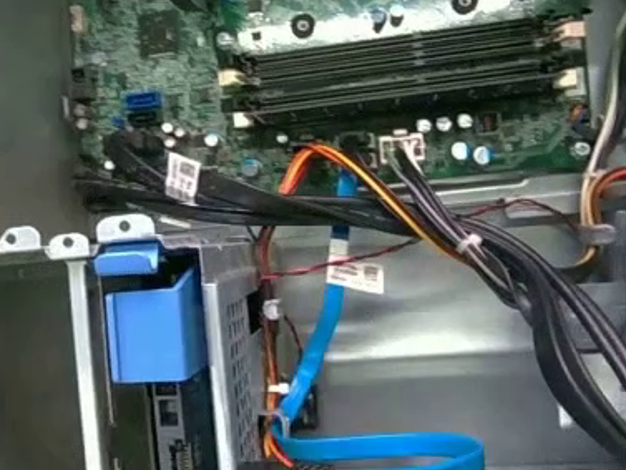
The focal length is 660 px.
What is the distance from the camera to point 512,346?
0.331 metres

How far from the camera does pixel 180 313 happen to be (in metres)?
0.185

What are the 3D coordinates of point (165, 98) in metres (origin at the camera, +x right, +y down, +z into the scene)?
(-0.075, -0.069, 0.328)

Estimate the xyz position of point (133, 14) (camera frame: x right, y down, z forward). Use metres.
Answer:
(-0.092, -0.113, 0.330)

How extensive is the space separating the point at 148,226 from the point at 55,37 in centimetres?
18.0

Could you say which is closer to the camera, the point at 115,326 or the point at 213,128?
the point at 115,326

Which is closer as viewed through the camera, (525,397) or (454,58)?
(454,58)

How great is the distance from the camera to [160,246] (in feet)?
0.610

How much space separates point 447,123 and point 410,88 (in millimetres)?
23

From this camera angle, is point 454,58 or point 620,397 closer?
point 620,397

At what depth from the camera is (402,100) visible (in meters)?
0.299

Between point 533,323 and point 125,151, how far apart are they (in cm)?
17.1

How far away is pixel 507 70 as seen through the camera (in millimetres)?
308

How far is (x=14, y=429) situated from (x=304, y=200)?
0.145m

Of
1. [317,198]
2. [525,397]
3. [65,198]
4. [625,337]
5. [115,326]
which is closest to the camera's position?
[115,326]

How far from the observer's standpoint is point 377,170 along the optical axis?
30.8 cm

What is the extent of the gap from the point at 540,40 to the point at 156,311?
217 mm

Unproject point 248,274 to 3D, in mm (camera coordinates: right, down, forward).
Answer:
(-25, 15, 249)

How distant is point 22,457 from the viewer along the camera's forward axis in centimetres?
24.8

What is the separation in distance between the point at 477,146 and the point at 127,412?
20.1 cm

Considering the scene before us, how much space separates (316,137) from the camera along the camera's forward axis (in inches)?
12.35

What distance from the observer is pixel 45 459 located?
268 mm

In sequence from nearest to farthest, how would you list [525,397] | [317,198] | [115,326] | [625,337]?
[115,326] < [625,337] < [317,198] < [525,397]
